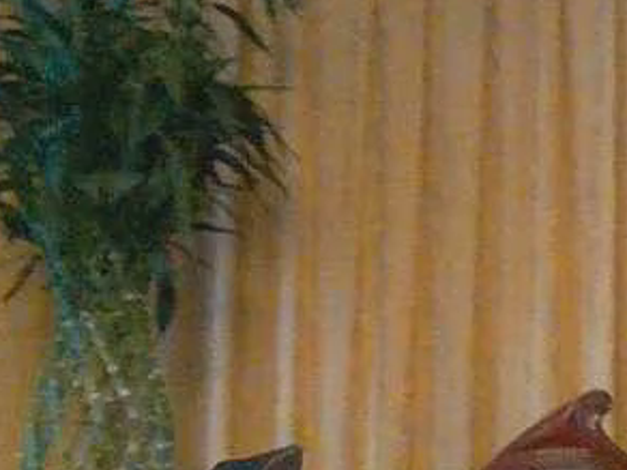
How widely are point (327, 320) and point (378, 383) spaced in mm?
226

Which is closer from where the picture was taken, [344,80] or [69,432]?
[69,432]

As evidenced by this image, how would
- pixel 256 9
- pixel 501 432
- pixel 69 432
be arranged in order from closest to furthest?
1. pixel 69 432
2. pixel 501 432
3. pixel 256 9

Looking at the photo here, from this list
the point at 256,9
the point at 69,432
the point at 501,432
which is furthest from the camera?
the point at 256,9

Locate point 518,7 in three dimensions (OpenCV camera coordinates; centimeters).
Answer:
(57.4, -64.0, 233.0)

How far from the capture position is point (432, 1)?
2.405 metres

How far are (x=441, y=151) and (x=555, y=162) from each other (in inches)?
12.52

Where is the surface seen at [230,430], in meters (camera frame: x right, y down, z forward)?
(-0.224, 0.548, 2.423)

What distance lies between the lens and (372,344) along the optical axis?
2355 mm

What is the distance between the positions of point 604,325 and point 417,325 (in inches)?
20.05

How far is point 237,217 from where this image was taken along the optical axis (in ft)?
8.141

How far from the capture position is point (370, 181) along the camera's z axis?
239.8 centimetres

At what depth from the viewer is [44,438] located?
1.779m

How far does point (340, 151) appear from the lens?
2.433 m

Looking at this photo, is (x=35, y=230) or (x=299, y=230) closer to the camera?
(x=35, y=230)

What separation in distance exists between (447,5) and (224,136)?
851mm

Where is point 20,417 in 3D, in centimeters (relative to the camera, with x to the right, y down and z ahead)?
(-82.5, 52.6, 257.4)

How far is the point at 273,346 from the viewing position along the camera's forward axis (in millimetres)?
2417

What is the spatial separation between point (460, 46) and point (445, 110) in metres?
0.189

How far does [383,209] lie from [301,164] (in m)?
0.273

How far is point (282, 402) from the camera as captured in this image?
2382mm

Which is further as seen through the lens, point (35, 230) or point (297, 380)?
point (297, 380)

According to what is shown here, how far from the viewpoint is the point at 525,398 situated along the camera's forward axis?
2199 mm
